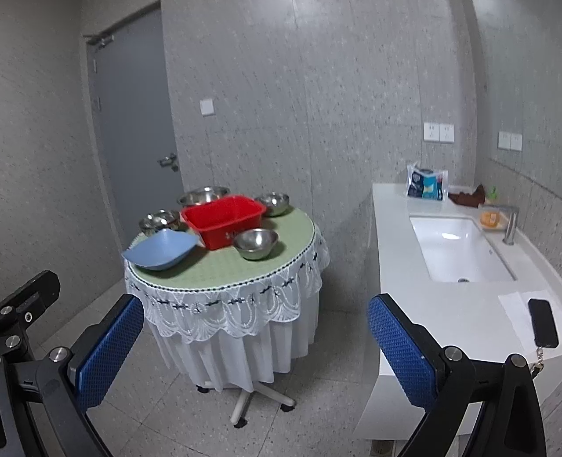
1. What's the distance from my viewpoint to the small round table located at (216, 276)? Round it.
Its depth is about 61 centimeters.
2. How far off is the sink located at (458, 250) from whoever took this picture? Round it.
The sink located at (458, 250) sits about 88 centimeters away.
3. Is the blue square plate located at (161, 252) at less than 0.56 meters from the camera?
Nope
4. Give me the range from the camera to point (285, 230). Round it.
79 centimeters or so.
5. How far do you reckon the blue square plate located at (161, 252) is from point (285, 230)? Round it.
36 centimeters
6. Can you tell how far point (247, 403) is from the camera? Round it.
111 centimeters from the camera.
